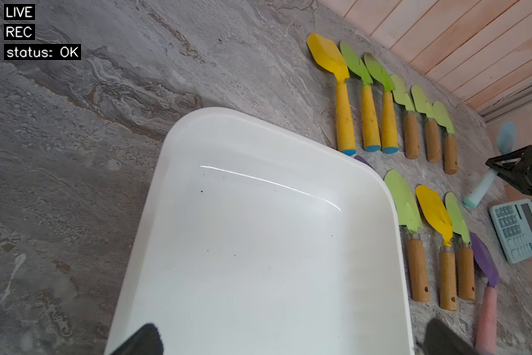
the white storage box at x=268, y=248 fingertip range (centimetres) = 18.2
